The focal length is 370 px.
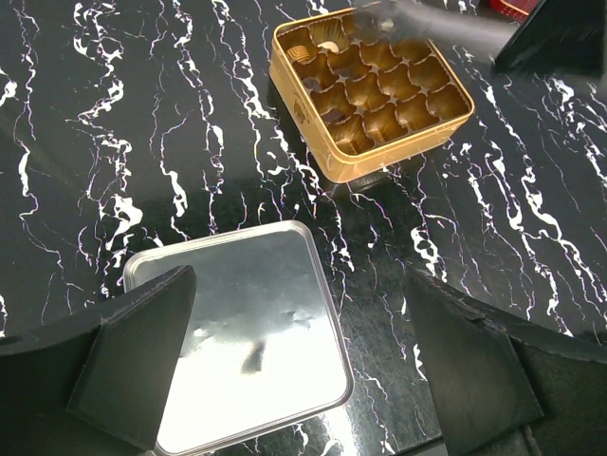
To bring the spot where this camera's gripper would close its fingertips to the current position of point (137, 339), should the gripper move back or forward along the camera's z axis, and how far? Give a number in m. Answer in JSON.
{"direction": "back", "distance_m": 0.051}

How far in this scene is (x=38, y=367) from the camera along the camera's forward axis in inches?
2.40

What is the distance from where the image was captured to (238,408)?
0.330 metres

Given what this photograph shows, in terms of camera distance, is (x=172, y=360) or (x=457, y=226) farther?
(x=457, y=226)

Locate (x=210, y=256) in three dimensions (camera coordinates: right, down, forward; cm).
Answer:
(-9.5, 2.4, 36.9)

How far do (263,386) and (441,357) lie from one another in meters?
0.259

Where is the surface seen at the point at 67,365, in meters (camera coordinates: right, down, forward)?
(-0.045, 0.025, 0.069)

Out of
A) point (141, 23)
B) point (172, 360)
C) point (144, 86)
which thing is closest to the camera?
point (172, 360)

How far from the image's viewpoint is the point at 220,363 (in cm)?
33.9

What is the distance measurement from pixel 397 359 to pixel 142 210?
29.7 centimetres

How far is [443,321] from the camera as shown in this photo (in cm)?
11.4

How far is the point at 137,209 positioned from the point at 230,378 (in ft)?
0.625

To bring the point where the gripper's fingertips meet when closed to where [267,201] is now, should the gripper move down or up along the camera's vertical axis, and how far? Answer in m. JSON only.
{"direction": "up", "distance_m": 0.051}

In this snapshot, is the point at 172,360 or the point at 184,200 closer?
the point at 172,360

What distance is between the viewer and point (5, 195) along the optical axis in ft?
1.173

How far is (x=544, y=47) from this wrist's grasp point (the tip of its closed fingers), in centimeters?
22.5

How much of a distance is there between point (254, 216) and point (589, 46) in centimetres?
29.7

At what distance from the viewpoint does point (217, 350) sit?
1.124 ft

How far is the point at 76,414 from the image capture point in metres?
0.072

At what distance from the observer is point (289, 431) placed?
1.085 feet

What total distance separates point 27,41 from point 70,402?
1.654 ft

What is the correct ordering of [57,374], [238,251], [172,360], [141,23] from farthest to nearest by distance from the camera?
1. [141,23]
2. [238,251]
3. [172,360]
4. [57,374]

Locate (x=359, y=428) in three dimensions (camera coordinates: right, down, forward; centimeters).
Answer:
(5.1, 18.3, 34.1)

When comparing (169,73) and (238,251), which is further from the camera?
(169,73)

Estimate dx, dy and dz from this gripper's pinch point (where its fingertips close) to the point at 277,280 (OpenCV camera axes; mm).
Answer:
(-26, 30, 223)

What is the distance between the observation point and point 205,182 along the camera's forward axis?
15.54 inches

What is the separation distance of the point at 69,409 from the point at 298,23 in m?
0.435
